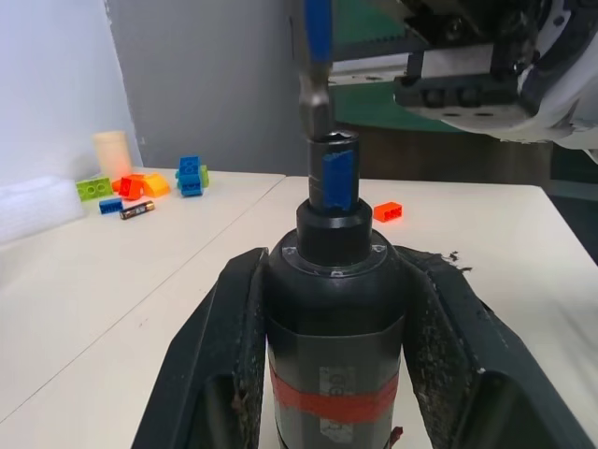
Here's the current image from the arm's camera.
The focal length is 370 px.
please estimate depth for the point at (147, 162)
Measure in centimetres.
That's 99cm.
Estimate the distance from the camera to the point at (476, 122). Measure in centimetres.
12cm, roughly.
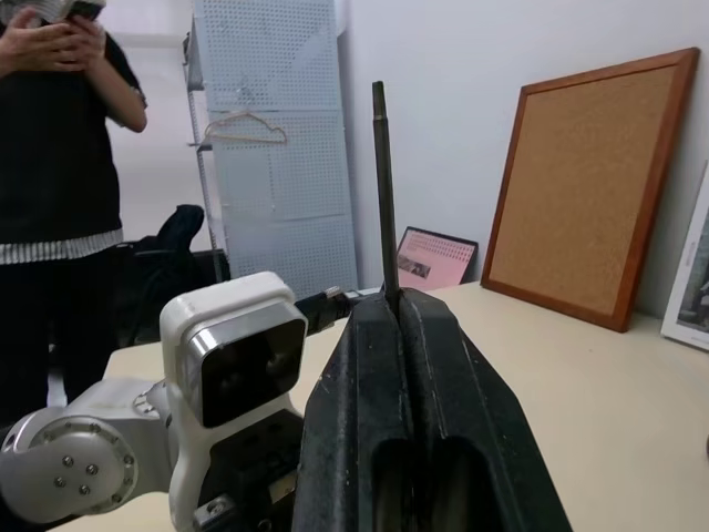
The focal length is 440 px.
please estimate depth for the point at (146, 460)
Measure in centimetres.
That's 24cm.
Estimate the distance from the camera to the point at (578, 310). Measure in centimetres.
73cm, roughly.
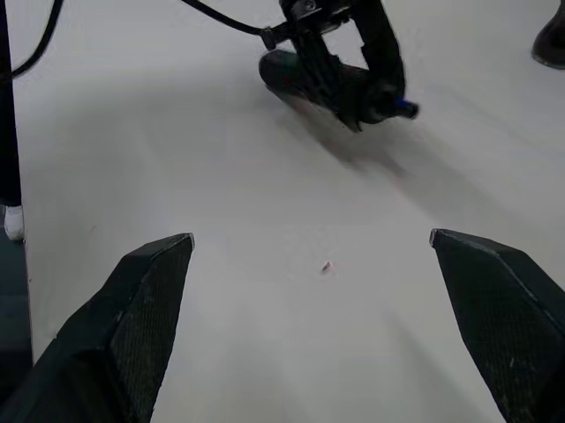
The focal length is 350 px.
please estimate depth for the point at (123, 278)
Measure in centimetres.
That's 7cm.
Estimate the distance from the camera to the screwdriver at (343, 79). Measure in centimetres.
27cm, roughly.
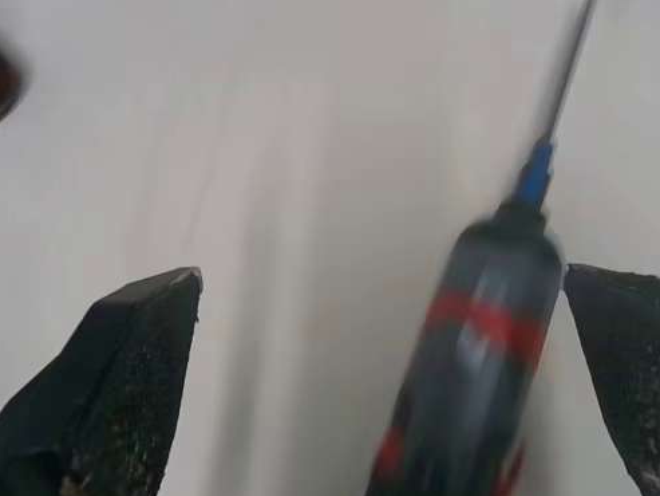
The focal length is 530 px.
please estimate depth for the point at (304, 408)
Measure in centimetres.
That's 17cm.
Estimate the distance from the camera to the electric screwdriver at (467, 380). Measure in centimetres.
13cm, roughly.
